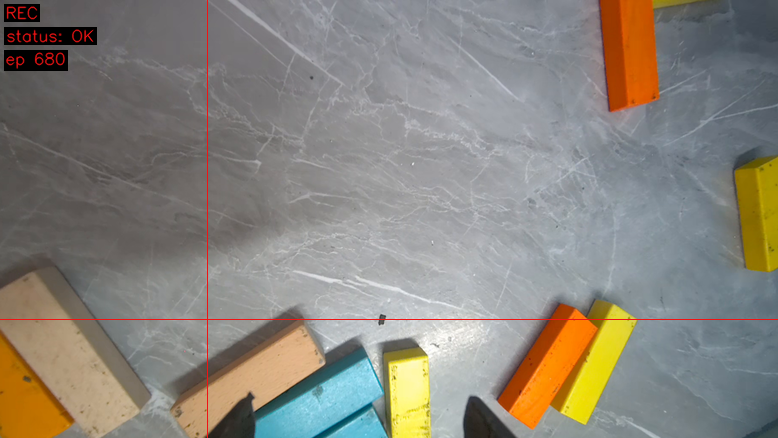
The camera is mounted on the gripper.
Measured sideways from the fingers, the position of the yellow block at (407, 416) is 3.2 cm to the right.
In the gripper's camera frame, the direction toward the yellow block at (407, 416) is down.
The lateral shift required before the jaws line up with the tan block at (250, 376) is 6.7 cm to the left.
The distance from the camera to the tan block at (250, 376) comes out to 17.2 cm.
